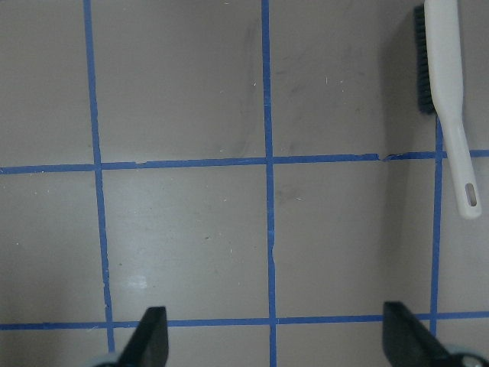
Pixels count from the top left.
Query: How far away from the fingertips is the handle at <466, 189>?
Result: 363 millimeters
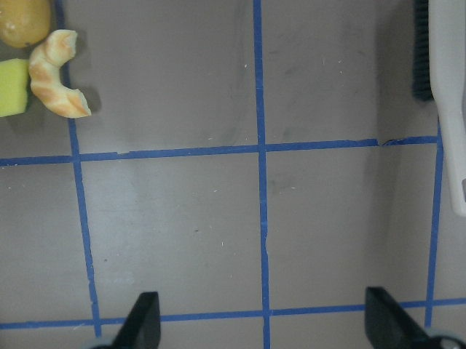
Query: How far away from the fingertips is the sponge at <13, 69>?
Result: 413 millimeters
